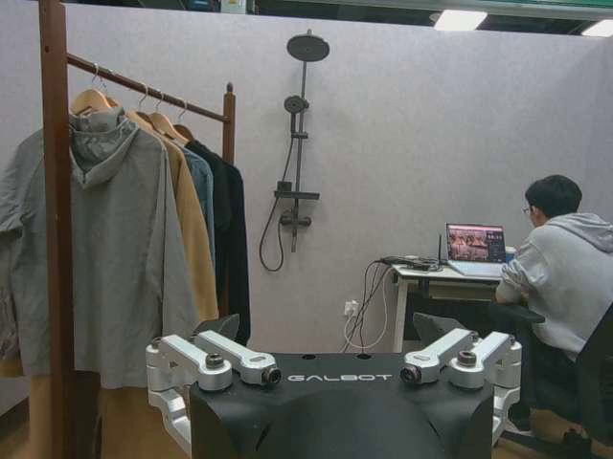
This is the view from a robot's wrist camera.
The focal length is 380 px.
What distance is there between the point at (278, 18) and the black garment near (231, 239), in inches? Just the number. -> 64.9
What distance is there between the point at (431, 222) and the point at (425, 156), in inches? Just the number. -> 16.7
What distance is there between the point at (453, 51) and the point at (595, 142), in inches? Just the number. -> 41.5
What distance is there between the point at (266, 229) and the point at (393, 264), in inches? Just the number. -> 32.7
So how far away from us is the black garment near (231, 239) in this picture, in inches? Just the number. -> 49.0
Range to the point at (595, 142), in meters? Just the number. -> 2.335
